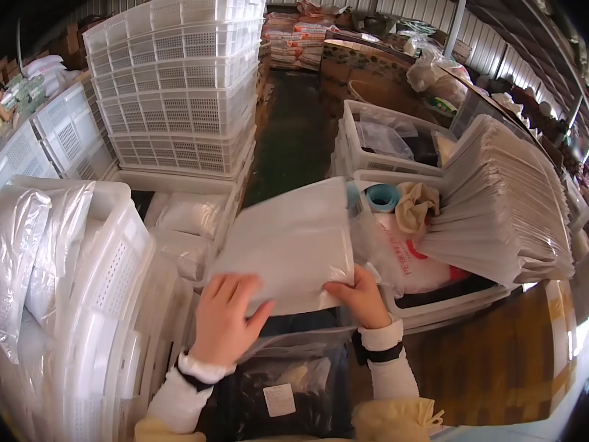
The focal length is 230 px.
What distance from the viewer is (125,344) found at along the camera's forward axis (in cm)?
19.8

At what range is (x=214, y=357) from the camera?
217 millimetres

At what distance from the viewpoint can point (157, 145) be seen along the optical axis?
718 mm

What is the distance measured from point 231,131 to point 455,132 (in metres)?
1.122

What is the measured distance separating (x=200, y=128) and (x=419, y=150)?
0.782m

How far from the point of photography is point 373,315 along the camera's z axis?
11.62 inches

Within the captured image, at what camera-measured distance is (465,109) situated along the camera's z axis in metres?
0.862

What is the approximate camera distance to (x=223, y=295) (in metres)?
0.244

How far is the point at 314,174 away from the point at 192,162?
82.0cm

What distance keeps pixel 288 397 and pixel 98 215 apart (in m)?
0.418

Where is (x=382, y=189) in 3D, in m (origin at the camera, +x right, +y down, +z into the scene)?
(0.226, -0.082, 0.551)

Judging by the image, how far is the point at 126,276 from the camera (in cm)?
23.2

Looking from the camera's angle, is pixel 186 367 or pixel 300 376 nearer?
pixel 186 367

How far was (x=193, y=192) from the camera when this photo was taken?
809mm

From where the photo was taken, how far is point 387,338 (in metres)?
0.287

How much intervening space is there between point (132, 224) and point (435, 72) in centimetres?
166.3

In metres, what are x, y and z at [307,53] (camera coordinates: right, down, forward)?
(0.216, -2.645, 2.868)

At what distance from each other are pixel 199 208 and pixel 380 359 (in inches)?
27.61

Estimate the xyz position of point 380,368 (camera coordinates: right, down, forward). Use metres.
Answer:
(0.141, 0.237, 0.291)
